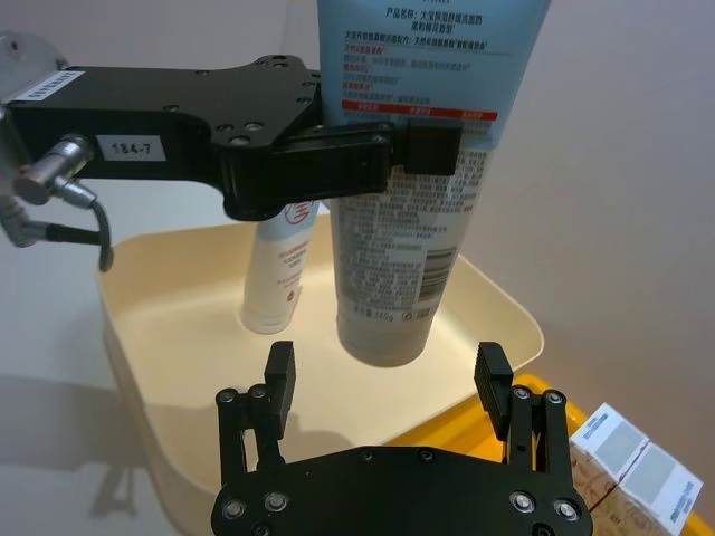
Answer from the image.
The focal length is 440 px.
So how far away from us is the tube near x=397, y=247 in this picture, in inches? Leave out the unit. 6.5
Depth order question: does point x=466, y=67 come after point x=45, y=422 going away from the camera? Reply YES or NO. NO
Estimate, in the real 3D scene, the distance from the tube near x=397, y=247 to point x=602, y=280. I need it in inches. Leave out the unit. 11.3
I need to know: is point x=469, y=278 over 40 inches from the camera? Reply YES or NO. NO
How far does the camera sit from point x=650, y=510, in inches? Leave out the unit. 9.9
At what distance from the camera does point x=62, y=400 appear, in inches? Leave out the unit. 12.6
